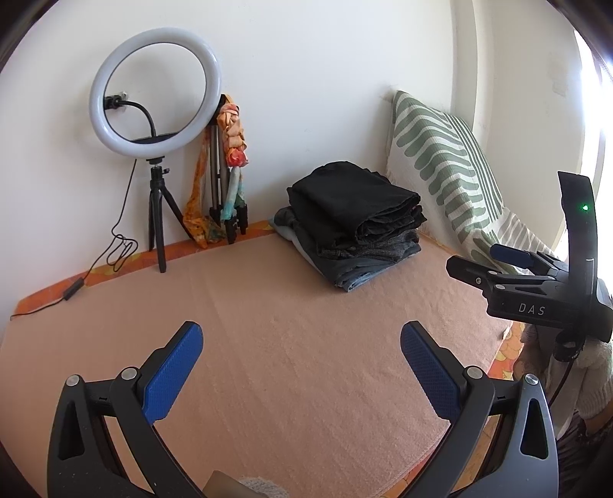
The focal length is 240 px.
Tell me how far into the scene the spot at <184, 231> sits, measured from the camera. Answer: The spot at <184, 231> sits about 0.508 metres away.
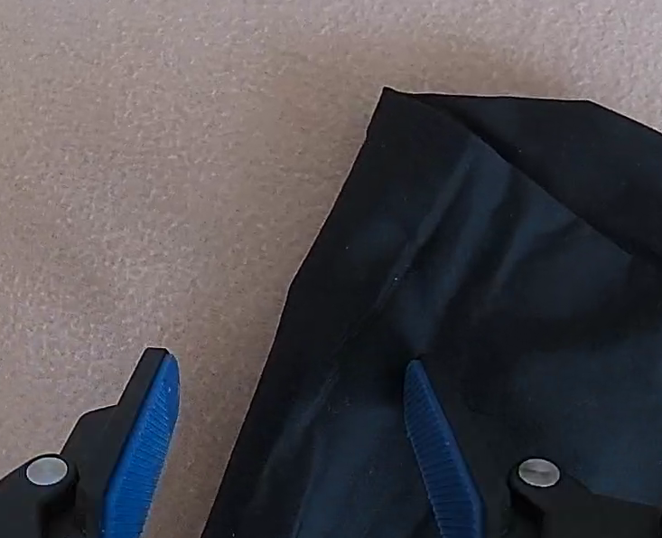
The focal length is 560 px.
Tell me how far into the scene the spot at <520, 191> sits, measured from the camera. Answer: The spot at <520, 191> sits about 0.125 metres away.
